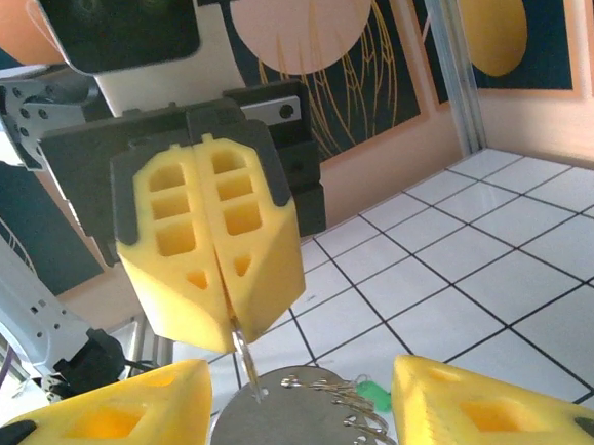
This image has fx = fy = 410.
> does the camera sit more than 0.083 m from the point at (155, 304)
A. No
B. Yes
B. Yes
